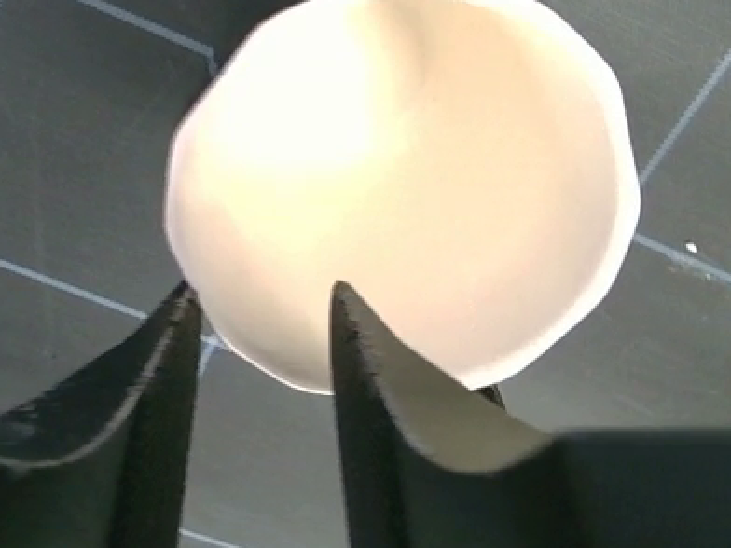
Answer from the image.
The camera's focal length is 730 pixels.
> Is distance camera to the surface at (56,394) smaller than 6cm? Yes or no?
No.
> So how far away from us is the surface at (390,172) in this picture? Give it in centimetres.
18.0
> If I'm looking through this camera, how far away is the surface at (2,17)? Give it in centimetres.
21.1
> Distance of the surface at (79,92) from the lens? Give it in centimetres.
22.6
> From this vantage point, how far off is the surface at (381,356)? Give it in centimetres.
11.0
> Seen from the camera, which is farther off, the surface at (357,97) or the surface at (116,498)?
surface at (357,97)
> Compute the norm of the vector from the surface at (2,17) to the surface at (116,498). Give it in centimetres.
19.1
